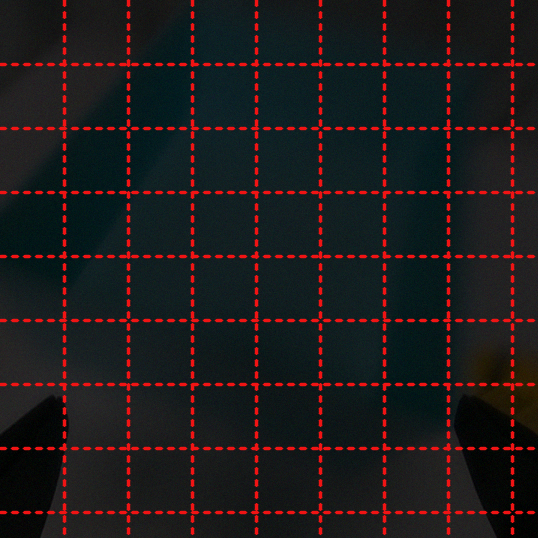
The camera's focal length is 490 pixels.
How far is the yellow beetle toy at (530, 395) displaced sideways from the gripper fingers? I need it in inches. Something like 7.1 inches to the right.
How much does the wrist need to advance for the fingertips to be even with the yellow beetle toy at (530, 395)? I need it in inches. That'd be 5.5 inches.
